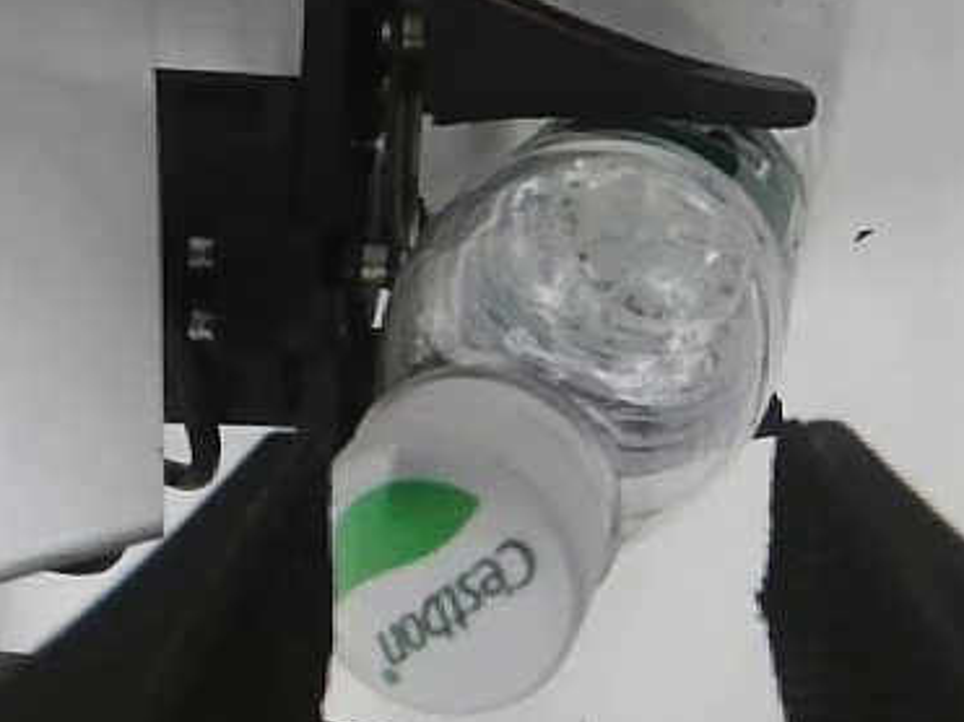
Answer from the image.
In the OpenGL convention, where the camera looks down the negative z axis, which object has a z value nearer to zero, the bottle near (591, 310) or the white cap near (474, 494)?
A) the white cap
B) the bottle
A)
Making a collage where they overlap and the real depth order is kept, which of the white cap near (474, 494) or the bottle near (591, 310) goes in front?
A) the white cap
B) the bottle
A)
